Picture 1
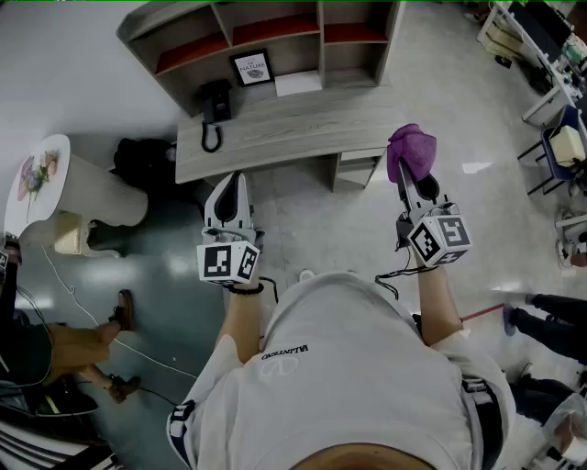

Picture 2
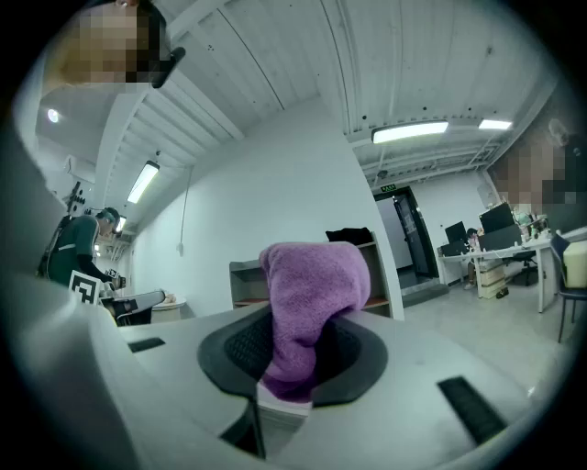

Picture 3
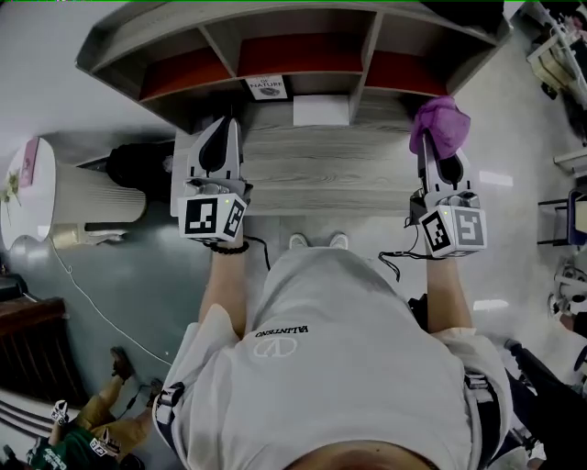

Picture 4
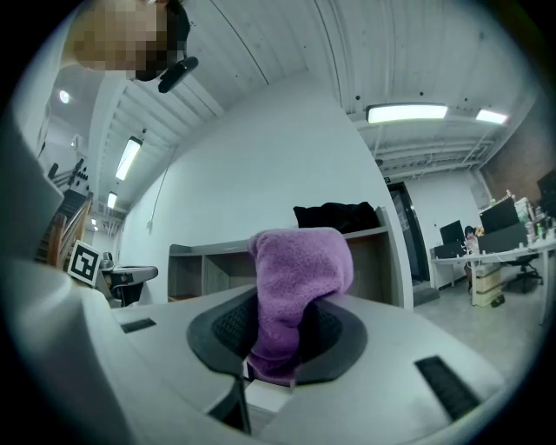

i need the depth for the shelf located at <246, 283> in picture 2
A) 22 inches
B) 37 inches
B
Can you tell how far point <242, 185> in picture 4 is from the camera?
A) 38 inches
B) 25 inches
B
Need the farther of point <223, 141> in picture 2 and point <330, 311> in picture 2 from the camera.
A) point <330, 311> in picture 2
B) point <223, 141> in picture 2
B
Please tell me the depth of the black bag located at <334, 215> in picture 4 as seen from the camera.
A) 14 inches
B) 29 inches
A
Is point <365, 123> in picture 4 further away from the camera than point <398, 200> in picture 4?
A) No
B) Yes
A
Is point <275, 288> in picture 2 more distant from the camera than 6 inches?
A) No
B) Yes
A
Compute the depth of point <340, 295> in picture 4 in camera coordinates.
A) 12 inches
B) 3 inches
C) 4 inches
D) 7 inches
B
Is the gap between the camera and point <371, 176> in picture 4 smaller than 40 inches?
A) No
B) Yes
B
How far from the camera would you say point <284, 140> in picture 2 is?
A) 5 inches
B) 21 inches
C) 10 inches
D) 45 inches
D
